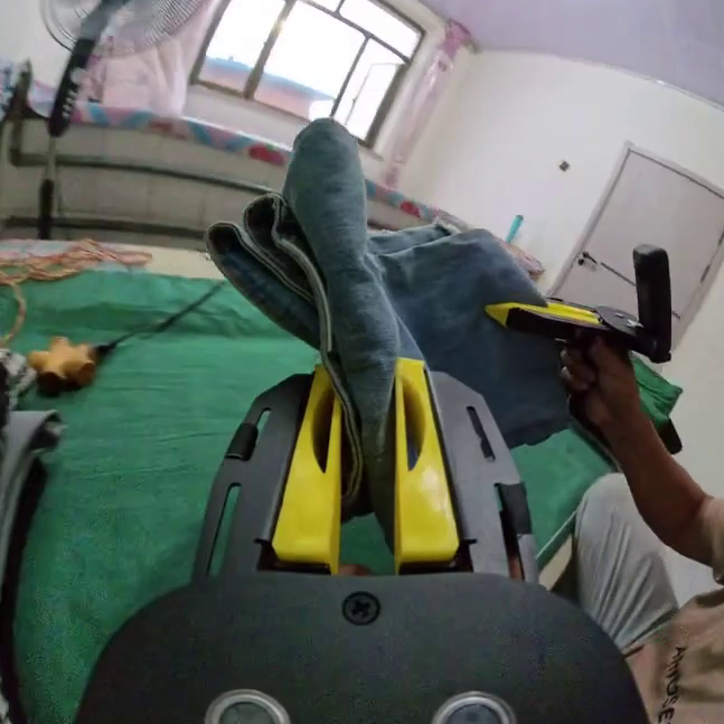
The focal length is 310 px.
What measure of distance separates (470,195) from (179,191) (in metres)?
3.610

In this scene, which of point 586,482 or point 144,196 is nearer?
point 586,482

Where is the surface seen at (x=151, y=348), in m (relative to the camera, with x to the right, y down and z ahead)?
(-0.413, -0.028, 0.540)

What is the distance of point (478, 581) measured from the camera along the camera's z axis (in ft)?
0.161

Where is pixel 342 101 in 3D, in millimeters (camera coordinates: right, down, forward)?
(-288, -3506, 3394)

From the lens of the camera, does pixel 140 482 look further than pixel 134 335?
No

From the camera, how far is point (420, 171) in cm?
417.6

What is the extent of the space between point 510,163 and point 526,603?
14.674 ft

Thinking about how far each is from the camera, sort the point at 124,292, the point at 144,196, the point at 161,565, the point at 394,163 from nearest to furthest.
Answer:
the point at 161,565 → the point at 124,292 → the point at 144,196 → the point at 394,163

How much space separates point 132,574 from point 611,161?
442.6 cm

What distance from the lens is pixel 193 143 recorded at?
111.7 centimetres

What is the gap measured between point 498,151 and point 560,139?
0.829m

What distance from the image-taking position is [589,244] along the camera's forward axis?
2677 millimetres

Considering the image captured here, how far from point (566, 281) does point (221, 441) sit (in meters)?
3.569

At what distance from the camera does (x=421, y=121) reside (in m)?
3.666

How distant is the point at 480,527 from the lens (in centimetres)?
6.5

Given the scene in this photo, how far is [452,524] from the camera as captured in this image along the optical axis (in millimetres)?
66

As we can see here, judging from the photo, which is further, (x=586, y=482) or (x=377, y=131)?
(x=377, y=131)

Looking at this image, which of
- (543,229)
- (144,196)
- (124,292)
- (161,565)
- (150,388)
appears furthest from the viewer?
(543,229)

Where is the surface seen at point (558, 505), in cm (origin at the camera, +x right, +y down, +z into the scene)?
(45.0, 32.7, 58.9)

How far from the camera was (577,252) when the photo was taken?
108.79 inches

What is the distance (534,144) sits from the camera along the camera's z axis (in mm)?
2996

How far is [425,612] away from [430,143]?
519.3 cm
